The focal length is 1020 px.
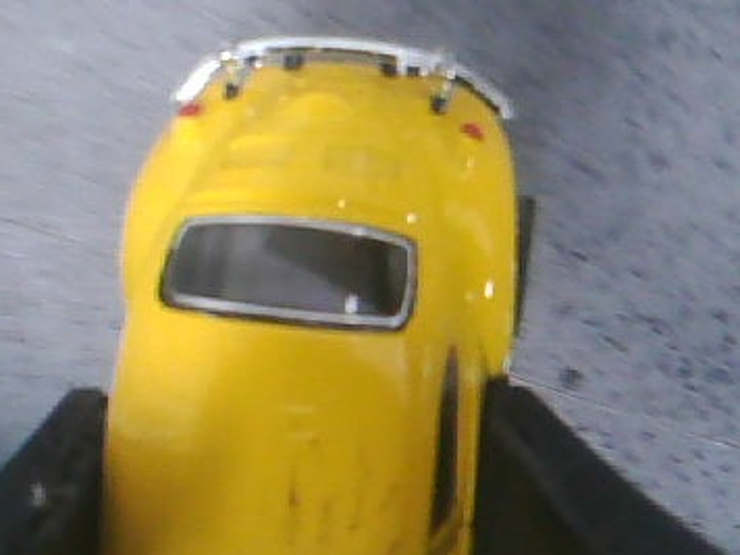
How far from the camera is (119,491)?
0.326 feet

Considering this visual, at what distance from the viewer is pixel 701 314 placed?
211mm

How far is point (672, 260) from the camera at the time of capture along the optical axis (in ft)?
0.69

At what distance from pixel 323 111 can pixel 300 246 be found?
0.02m

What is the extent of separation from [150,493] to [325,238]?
30 mm

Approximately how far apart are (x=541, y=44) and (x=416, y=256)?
0.412ft

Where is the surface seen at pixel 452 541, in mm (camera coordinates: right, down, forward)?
(8, 26, 104)

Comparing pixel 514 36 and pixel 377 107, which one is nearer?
pixel 377 107

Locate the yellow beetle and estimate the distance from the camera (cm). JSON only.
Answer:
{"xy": [296, 456], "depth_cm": 9.7}

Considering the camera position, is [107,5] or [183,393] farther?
[107,5]

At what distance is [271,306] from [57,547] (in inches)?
1.15

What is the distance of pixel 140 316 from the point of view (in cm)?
10.3

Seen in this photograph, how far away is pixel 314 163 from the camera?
0.11m

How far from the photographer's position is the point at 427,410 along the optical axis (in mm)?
100

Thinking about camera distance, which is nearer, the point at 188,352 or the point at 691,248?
the point at 188,352

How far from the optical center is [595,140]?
21.4 cm

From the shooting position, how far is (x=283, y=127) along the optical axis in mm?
110

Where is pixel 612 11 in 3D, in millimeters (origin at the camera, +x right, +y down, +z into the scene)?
(49, -54, 209)

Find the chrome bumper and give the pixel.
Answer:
(325, 44)
